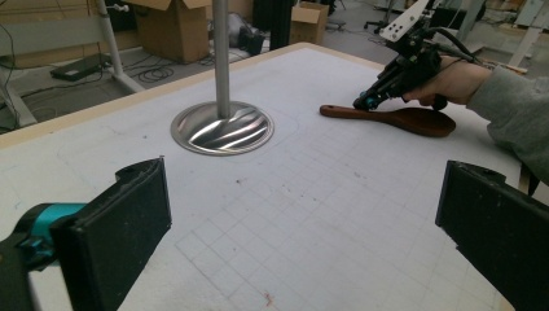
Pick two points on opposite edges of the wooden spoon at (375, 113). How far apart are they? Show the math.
Physical size ≈ 20.9 cm
Edges: (323, 105), (455, 127)
Size in the image = √((455 − 323)² + (127 − 105)²) = 134 px
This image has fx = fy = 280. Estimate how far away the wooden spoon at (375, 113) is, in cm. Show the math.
Distance = focal length × physical size / size in the image = 280 × 20.9 / 134 = 43.7 cm
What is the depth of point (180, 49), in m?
2.04
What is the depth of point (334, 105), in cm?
46.5
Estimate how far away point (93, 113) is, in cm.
41.8
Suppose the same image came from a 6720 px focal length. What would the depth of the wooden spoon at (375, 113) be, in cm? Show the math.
Distance = focal length × physical size / size in the image = 6720 × 20.9 / 134 = 1048.1 cm
